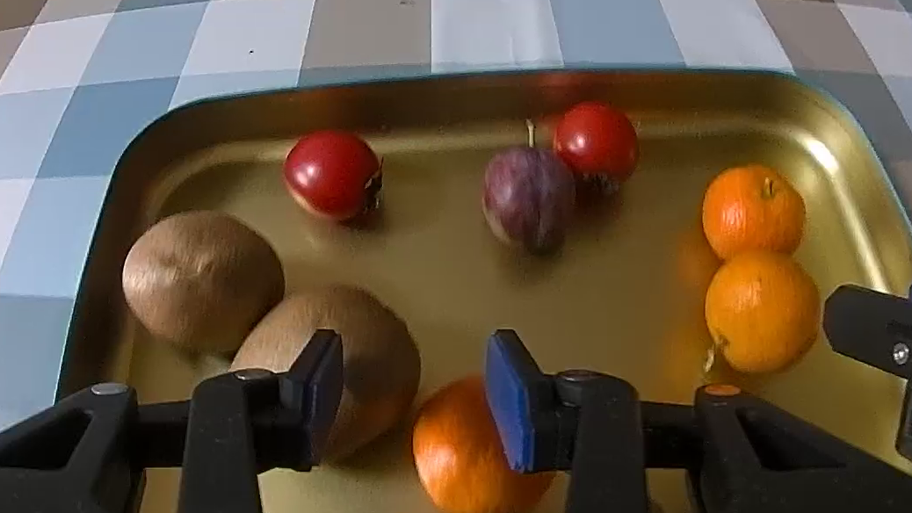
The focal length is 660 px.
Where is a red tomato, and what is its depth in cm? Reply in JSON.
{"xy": [329, 169], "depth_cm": 24.1}
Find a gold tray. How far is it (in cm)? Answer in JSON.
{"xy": [618, 303], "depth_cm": 23.0}
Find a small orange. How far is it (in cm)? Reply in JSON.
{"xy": [754, 208], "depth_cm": 21.7}
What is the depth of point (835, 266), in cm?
23.0
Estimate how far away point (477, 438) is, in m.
0.171
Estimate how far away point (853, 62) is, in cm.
30.8
